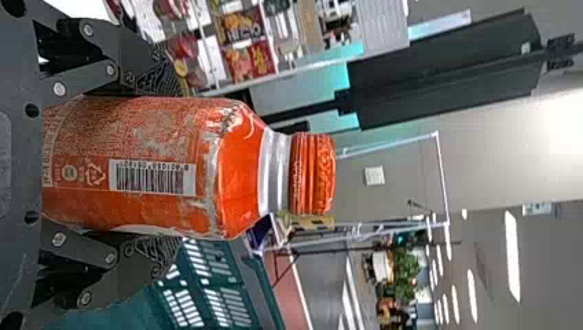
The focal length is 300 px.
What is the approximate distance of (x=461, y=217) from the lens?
12.777 feet

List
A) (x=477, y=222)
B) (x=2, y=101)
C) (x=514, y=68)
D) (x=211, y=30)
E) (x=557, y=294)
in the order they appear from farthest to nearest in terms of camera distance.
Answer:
(x=477, y=222) > (x=557, y=294) > (x=211, y=30) > (x=514, y=68) > (x=2, y=101)

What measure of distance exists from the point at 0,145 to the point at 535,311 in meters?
4.216

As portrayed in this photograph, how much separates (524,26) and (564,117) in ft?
3.234

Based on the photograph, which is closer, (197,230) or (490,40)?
(197,230)

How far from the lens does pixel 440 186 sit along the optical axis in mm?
2047

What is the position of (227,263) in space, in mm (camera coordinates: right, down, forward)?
(-105, 163, 487)

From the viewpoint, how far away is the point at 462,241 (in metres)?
3.978

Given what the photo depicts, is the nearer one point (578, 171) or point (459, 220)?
point (578, 171)

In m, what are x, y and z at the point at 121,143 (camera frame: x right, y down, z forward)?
(-0.068, -0.008, 0.118)

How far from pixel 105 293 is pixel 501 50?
1.415 meters

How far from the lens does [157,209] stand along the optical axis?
0.379ft

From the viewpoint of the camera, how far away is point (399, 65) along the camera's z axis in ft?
4.104

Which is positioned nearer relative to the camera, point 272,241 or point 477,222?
point 272,241

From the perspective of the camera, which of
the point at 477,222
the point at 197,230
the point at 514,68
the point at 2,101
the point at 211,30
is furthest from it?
the point at 477,222

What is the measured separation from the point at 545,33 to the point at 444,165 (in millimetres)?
1692

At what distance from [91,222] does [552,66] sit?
1.444 meters

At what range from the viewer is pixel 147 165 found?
0.114 meters

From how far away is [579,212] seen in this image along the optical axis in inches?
98.73

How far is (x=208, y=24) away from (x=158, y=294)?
3.933 ft

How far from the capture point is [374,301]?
4.830 m

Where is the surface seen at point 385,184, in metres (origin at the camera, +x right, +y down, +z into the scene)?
(0.680, 0.153, 2.153)

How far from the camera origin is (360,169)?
85.43 inches
